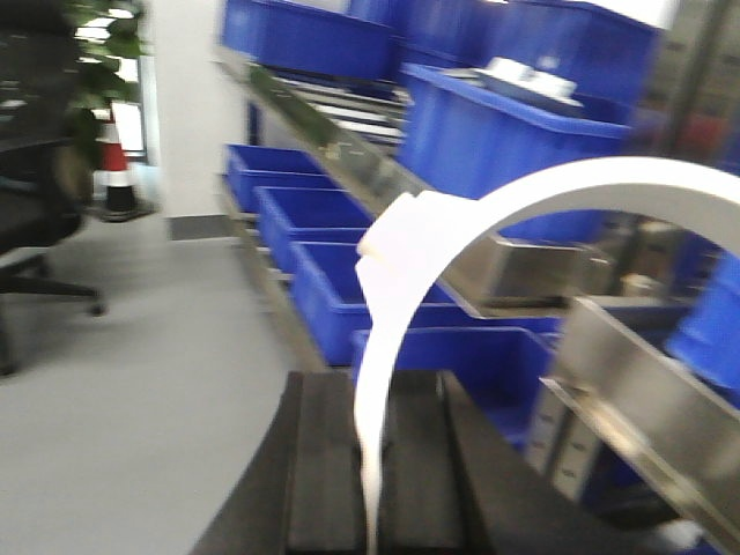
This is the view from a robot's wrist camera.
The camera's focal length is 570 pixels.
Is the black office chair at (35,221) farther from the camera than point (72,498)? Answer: Yes
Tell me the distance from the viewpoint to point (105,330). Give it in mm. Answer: 1889 mm
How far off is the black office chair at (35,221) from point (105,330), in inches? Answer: 16.5 in
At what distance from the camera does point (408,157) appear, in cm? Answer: 94.7 cm
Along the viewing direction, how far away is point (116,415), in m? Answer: 1.554 m
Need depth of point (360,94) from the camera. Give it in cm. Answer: 168.5 cm
